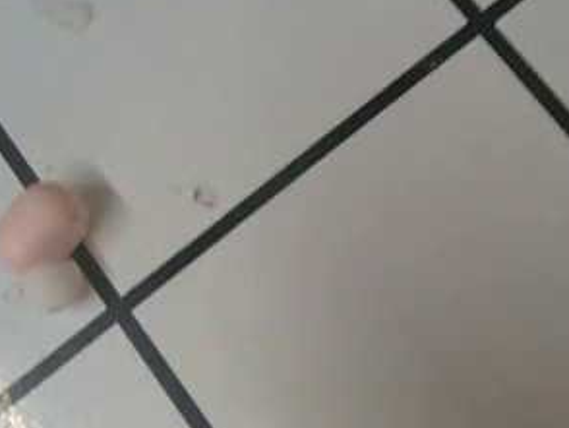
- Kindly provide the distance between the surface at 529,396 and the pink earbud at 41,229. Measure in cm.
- approx 10.6 cm
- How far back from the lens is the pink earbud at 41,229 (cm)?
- Depth: 16.5 cm.
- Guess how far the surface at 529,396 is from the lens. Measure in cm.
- 14.6 cm or so.
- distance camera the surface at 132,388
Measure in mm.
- Roughly 167 mm.
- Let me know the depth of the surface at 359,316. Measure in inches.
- Its depth is about 6.2 in.
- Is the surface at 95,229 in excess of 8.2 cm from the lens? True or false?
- True.
